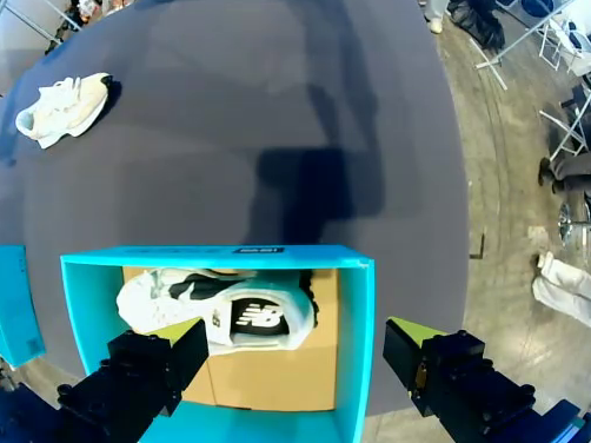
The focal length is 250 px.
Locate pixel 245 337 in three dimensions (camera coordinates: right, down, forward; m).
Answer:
(-0.059, 0.135, 0.266)

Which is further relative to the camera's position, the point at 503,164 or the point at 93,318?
the point at 503,164

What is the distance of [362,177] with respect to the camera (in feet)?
1.16

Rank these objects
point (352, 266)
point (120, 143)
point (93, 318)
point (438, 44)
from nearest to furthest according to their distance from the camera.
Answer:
point (352, 266) → point (93, 318) → point (120, 143) → point (438, 44)

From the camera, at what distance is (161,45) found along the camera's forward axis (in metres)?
0.36

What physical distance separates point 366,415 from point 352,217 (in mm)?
368

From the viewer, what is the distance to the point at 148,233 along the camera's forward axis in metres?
0.35

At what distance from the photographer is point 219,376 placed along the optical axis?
341mm

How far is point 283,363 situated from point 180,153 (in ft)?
1.20

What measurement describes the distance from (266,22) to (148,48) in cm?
24.9

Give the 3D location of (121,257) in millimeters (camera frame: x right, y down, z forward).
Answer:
(-180, 36, 211)

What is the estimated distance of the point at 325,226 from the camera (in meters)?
0.35

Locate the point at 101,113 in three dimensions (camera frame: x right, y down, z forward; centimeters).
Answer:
(-39.0, -22.0, 35.4)

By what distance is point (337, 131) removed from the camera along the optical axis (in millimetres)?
355

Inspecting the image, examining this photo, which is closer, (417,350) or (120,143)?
(417,350)

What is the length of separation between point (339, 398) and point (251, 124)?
1.459 ft

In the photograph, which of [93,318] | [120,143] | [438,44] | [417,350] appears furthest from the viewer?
[438,44]

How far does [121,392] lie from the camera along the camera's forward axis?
44mm

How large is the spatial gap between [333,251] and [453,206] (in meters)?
0.25

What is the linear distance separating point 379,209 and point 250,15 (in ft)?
1.44

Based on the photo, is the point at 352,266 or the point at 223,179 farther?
the point at 223,179

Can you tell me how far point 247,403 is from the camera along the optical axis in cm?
33.9

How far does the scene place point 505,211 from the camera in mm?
1155
